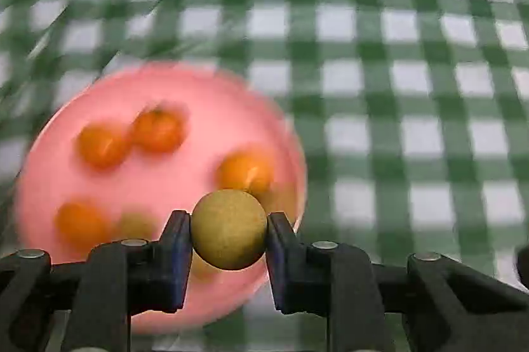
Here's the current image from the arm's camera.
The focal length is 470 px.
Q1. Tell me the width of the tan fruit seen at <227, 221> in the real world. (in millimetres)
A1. 21 millimetres

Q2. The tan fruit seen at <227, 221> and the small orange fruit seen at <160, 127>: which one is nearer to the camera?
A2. the tan fruit

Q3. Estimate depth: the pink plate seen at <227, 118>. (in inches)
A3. 14.0 inches

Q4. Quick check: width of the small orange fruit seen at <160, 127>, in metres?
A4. 0.040 metres

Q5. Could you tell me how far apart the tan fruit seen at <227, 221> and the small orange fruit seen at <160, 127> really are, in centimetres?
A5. 21.0 centimetres

